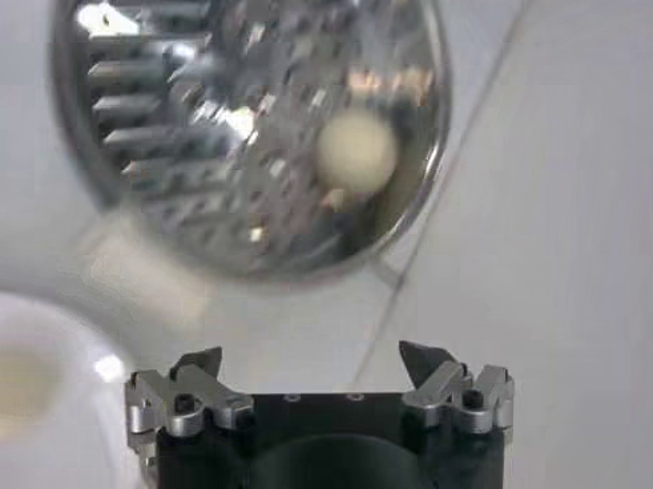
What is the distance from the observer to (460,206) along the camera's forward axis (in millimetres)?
654

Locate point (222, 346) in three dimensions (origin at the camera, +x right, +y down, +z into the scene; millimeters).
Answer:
(-121, 119, 501)

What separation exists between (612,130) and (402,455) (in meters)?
0.56

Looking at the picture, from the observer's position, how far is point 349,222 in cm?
38.8

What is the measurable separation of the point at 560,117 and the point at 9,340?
2.286ft

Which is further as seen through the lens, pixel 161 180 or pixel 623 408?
pixel 623 408

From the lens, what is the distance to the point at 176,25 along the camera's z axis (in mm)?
321

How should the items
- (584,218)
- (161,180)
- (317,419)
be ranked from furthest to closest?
1. (584,218)
2. (161,180)
3. (317,419)

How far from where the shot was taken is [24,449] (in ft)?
1.29

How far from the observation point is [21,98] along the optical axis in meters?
0.39

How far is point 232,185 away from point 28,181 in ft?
0.69

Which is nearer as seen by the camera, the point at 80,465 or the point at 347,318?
the point at 80,465

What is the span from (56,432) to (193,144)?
31.7cm

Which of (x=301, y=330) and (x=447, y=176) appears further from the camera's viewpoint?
(x=447, y=176)

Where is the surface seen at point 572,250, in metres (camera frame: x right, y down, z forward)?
(0.275, 0.007, 0.511)

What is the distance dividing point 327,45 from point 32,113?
28.4 centimetres

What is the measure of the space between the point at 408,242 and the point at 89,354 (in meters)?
0.44

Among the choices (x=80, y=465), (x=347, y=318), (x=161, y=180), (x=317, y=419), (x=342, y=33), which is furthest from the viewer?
(x=347, y=318)

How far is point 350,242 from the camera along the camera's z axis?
0.37m

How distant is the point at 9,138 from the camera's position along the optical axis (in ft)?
1.26

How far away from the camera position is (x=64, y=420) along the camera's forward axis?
0.41 m

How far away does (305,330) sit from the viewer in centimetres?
55.8

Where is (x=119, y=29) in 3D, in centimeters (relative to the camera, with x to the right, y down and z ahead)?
(-14.7, -15.2, 30.0)
